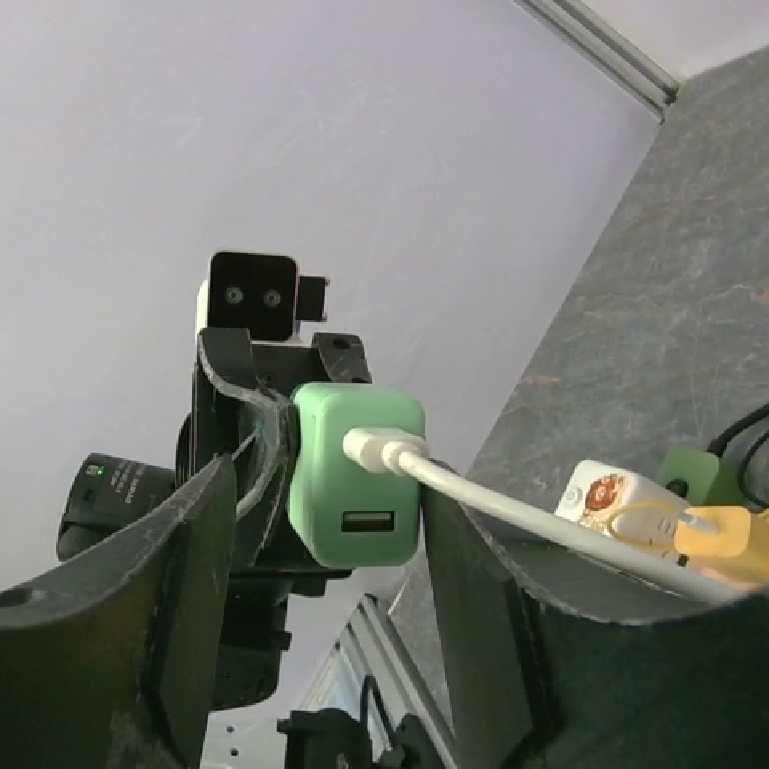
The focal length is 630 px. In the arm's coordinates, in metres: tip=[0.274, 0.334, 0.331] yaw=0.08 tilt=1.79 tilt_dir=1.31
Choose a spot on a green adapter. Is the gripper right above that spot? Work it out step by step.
Green adapter: at (353, 470)
Going straight down, the gripper lands at: (330, 472)
Offset right in the image ≈ 0.007 m
Offset up in the image ≈ -0.008 m
Image right, in the arm's axes = (cos(yaw), sin(yaw)) = (cos(0.08), sin(0.08)) = (0.997, 0.080)
Image up, in the arm's axes = (-sin(yaw), cos(yaw)) = (-0.080, 0.997)
Move = offset right · image right + offset up · image up = 0.007 · (0.997, 0.080) + (-0.008) · (-0.080, 0.997) = (0.008, -0.007) m
New position = tip + move = (0.274, 0.334) + (0.008, -0.007) = (0.282, 0.327) m
Length of the move = √(0.008² + (-0.007)²) = 0.011 m
Lined up (within 0.02 m)? 0.011 < 0.02, so yes
